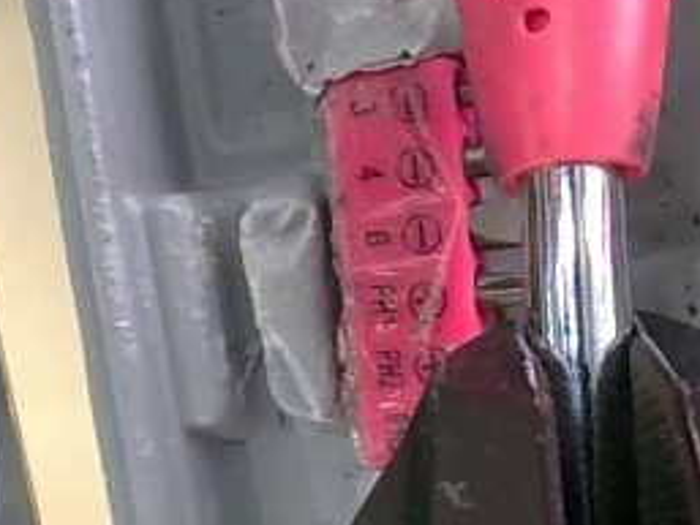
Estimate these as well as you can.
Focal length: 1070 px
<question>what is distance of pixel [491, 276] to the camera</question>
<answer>about 12.5 cm</answer>
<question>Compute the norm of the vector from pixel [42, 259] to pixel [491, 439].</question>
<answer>about 11.9 cm</answer>
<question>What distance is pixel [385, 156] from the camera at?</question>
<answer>about 12.6 cm</answer>
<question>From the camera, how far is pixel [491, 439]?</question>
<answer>about 7.5 cm</answer>
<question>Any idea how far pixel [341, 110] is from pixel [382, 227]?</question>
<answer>about 1.5 cm</answer>
